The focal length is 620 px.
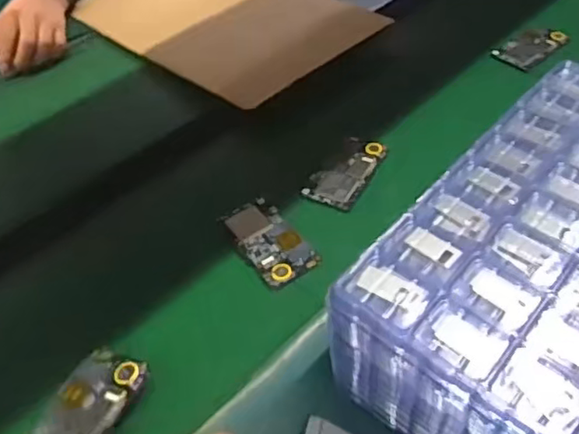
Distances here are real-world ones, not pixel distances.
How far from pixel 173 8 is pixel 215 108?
0.306 meters

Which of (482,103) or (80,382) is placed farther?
(482,103)

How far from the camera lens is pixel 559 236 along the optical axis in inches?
19.02

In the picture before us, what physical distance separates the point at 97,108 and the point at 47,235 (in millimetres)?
259

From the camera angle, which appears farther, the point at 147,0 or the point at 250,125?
the point at 147,0

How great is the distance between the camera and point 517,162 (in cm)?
54.5

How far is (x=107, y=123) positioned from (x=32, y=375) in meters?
0.381

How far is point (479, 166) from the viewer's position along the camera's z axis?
544 mm

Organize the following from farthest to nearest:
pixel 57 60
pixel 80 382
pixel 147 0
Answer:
1. pixel 147 0
2. pixel 57 60
3. pixel 80 382

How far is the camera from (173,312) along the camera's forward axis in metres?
0.682

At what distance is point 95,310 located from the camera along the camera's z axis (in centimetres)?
67.6

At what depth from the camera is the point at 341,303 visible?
463mm

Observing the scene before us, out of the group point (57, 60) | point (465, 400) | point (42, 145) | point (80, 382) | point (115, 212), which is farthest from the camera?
point (57, 60)

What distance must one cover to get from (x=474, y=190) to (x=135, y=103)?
0.545 meters

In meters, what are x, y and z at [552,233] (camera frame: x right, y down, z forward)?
(0.213, 0.014, 0.484)

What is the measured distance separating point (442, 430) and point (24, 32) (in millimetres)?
821

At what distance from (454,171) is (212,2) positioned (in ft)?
2.379

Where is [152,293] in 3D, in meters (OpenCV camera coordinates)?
(-0.143, 0.082, 0.684)

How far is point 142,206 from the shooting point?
71.1cm

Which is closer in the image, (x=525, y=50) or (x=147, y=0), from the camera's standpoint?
(x=525, y=50)

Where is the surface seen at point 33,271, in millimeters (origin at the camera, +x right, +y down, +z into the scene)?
(-261, 57, 685)

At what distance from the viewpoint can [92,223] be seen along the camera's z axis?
708 mm

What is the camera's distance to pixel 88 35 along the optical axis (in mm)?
1023
